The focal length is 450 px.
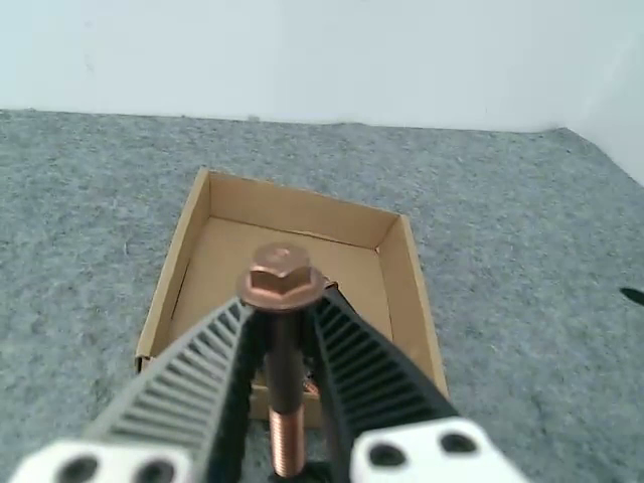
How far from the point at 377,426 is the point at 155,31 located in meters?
0.511

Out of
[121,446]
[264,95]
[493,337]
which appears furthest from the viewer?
[264,95]

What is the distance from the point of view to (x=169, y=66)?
51.1 centimetres

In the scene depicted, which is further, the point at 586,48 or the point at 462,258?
the point at 586,48

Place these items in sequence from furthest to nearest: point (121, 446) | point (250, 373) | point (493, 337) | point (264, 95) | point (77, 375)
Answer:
point (264, 95)
point (493, 337)
point (77, 375)
point (250, 373)
point (121, 446)

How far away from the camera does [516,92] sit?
715 millimetres

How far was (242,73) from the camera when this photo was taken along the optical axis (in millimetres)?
549

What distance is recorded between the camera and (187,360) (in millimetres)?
97

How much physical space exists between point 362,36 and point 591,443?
1.611 feet

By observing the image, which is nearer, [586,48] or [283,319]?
[283,319]

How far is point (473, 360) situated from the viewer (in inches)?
15.00

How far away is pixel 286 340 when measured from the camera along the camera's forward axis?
0.122 metres

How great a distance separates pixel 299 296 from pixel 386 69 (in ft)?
1.838

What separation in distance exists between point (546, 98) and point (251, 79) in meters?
0.492

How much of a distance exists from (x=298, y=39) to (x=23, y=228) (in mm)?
360

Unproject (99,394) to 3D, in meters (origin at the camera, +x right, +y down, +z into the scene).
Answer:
(-0.143, 0.096, 0.291)

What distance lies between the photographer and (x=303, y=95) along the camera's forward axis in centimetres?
59.5

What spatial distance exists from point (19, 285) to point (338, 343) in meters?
0.326

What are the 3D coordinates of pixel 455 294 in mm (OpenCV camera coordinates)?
(127, 47, 433)

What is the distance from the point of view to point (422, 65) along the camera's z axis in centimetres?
62.3

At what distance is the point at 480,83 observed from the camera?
67.9 centimetres

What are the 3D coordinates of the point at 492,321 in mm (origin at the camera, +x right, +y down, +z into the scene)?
(156, 71, 418)

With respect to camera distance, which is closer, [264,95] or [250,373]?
[250,373]
